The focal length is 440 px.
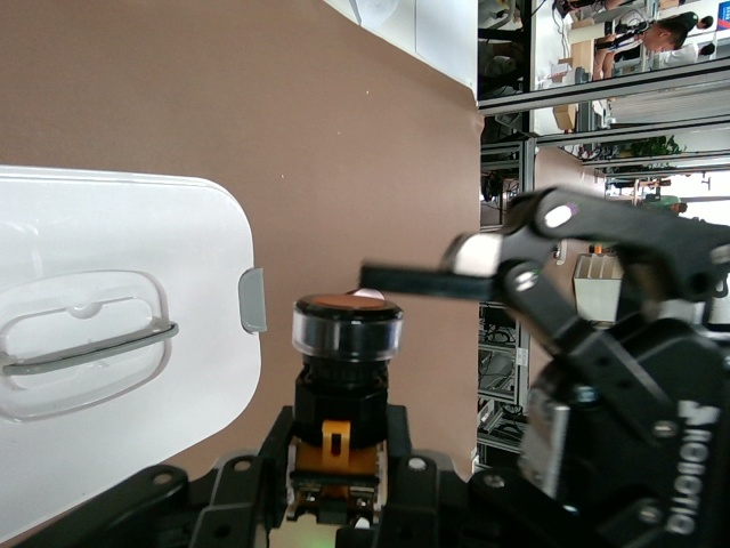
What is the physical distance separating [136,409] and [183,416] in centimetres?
4.5

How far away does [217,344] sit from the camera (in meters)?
0.41

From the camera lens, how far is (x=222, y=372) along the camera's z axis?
0.41m

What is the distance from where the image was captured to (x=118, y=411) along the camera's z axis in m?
0.34

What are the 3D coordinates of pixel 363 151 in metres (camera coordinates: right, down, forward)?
(-0.010, -0.243, 0.842)

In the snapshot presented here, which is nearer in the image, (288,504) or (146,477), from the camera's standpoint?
(146,477)

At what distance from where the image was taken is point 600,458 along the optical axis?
0.498 ft

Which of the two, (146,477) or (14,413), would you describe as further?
(14,413)

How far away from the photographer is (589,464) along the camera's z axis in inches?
6.01

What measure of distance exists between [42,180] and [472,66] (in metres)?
1.24

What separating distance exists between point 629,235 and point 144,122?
0.50 m

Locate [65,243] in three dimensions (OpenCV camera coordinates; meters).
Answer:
(-0.208, -0.024, 0.300)

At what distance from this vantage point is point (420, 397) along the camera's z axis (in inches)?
43.63

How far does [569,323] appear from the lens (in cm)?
18.5

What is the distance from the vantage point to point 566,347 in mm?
186

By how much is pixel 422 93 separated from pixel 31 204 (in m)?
0.91

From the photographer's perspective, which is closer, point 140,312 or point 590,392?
point 590,392

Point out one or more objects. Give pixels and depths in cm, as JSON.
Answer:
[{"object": "orange switch", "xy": [345, 377], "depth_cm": 13.6}]
